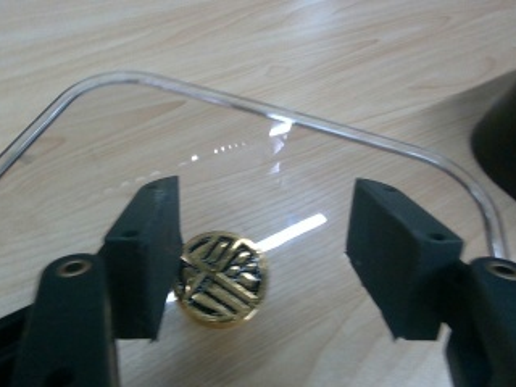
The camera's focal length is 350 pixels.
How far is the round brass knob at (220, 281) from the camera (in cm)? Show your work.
True span: about 3.2 cm
Edges: (212, 324), (231, 232)
Span in pixels = sqrt((231 - 212)^2 + (324 - 232)^2) = 94 px
Depth = focal length * true span / span in pixels = 350 * 3.2 / 94 = 11.9 cm
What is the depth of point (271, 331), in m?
0.140
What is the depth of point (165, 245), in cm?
8.7
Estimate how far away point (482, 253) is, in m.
0.171
